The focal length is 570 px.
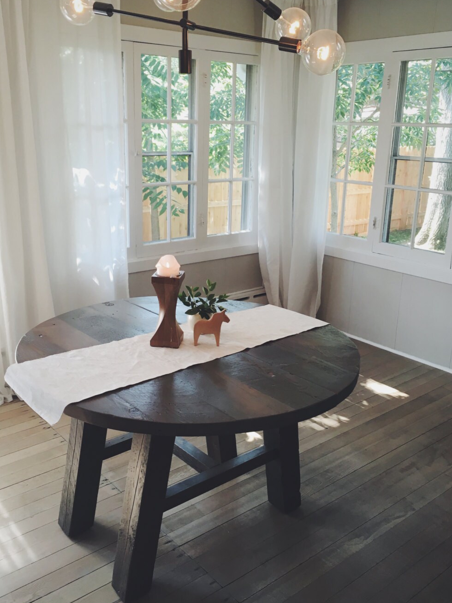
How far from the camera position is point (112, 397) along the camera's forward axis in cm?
176

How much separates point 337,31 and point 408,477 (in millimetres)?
3165

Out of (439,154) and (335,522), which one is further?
(439,154)

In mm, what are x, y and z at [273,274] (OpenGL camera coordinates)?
(376, 216, -4477)

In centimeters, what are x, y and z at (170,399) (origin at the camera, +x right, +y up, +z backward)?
(-17, -30, -175)

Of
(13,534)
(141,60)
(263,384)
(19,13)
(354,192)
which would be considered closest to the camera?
(263,384)

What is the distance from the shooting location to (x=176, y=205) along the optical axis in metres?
4.01

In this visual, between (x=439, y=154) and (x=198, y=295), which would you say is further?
(x=439, y=154)

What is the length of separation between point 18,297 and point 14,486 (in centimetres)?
109

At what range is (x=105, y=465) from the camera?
2730 millimetres

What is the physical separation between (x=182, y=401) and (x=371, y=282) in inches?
112

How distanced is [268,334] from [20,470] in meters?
1.35

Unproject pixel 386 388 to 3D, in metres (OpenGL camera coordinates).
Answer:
(1.02, -0.55, -3.64)

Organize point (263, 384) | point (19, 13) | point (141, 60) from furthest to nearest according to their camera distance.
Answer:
point (141, 60) → point (19, 13) → point (263, 384)

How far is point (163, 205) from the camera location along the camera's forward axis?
3934 mm

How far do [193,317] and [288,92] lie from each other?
2.65 meters

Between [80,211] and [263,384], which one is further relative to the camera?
[80,211]

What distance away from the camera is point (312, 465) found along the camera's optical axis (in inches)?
110

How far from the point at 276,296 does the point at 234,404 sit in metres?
2.85

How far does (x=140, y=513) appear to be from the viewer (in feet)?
6.17

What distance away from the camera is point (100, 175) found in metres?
3.38

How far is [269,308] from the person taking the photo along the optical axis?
265cm

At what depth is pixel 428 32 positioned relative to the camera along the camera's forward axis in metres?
3.68
